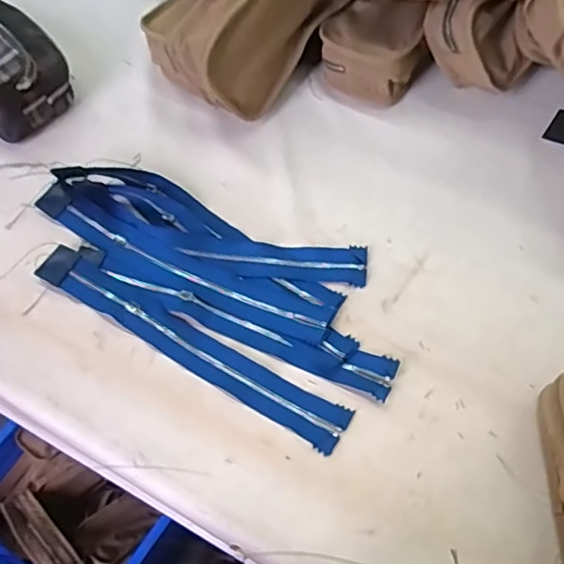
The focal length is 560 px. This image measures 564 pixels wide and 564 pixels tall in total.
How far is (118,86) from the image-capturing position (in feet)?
2.030

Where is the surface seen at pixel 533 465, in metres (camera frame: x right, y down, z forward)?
(0.179, 0.130, 0.372)

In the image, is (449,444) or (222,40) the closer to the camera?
(449,444)

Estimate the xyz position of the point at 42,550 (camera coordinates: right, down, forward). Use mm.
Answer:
(-378, 429, 869)

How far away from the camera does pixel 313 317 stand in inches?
17.68

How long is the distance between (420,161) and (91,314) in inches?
12.62

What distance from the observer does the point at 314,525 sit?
1.210 ft

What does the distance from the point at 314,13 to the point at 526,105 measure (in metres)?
0.217

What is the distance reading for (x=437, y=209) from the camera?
50.2 cm

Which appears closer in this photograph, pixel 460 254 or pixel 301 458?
pixel 301 458

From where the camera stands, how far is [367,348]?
1.423 feet

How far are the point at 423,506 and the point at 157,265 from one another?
291 mm

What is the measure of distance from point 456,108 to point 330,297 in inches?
9.47

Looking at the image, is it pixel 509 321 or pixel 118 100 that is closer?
pixel 509 321

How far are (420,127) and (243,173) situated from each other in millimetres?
173

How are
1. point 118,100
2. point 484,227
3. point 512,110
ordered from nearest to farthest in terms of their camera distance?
point 484,227, point 512,110, point 118,100

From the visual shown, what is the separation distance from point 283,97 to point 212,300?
0.230 metres

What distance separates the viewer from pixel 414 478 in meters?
0.378

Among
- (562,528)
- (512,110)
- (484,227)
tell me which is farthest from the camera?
(512,110)

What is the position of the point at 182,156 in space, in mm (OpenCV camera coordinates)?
(-91, -114, 564)

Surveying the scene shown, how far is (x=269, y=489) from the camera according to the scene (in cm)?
38.7

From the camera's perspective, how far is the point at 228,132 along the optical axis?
0.575 meters

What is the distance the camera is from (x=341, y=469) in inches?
15.17
